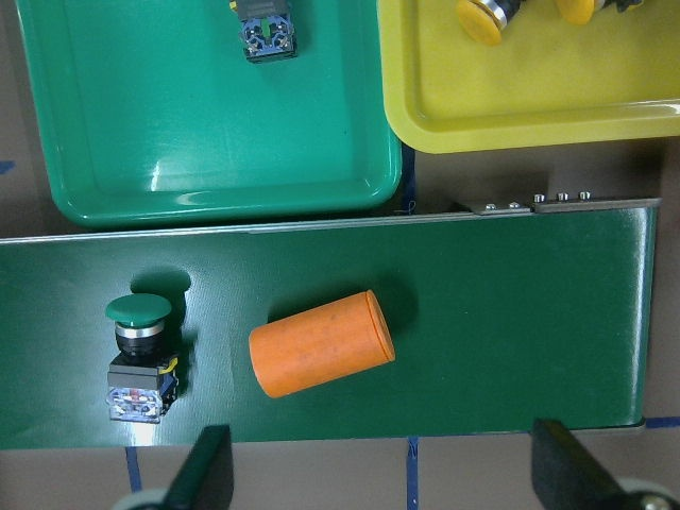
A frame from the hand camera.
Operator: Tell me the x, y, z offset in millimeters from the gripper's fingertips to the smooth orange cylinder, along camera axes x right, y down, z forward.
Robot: [-17, -7, 131]
